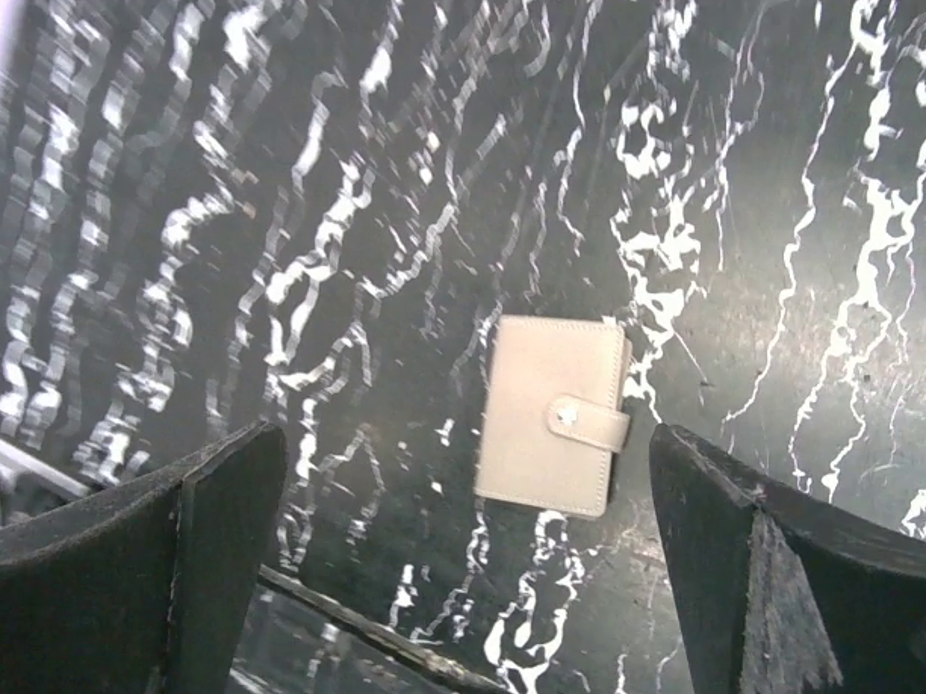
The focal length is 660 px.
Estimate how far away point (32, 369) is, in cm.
53.6
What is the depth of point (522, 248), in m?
0.395
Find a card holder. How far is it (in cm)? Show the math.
Position in the image: (556, 425)
Edge pixels: (544, 506), (570, 321)
Apparent span = sqrt((570 - 544)**2 + (506 - 321)**2) = 187 px
Actual span ~ 10.4 cm
Depth = focal length * actual span / apparent span = 660 * 10.4 / 187 = 36.7 cm
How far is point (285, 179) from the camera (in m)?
0.458
